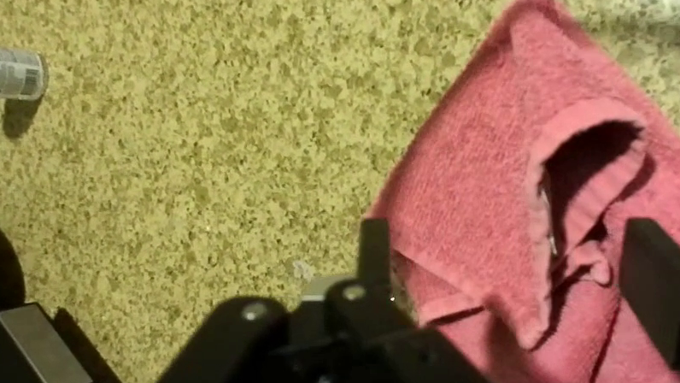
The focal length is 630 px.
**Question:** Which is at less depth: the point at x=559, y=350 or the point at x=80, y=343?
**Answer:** point at x=559, y=350

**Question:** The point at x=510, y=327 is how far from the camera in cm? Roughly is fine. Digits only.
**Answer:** 26

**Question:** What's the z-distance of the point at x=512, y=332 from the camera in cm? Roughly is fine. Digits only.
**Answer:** 26

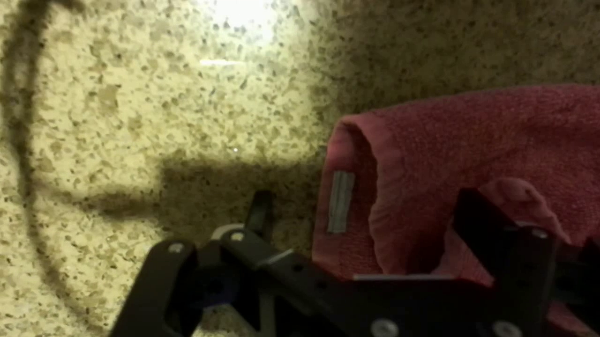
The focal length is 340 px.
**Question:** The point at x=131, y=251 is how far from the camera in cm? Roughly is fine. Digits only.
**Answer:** 15

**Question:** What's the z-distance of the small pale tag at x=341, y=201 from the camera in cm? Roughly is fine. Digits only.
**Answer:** 15

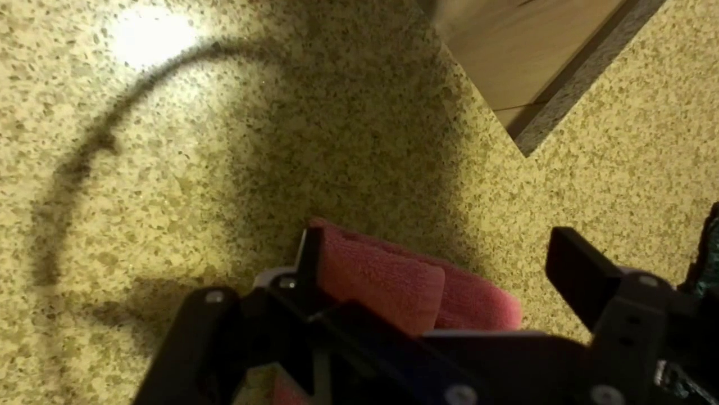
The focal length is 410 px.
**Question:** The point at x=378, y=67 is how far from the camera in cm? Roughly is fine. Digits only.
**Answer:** 28

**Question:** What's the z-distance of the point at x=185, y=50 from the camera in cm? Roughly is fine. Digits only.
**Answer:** 24

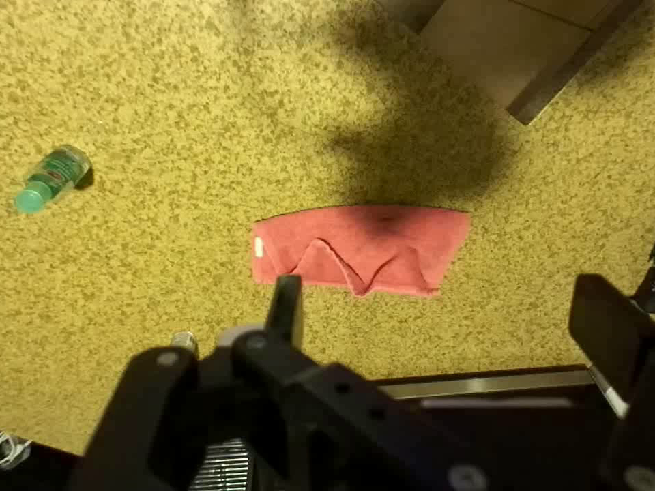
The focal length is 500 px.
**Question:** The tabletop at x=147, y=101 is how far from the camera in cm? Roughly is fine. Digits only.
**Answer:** 55

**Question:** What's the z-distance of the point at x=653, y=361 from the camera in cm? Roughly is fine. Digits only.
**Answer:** 10

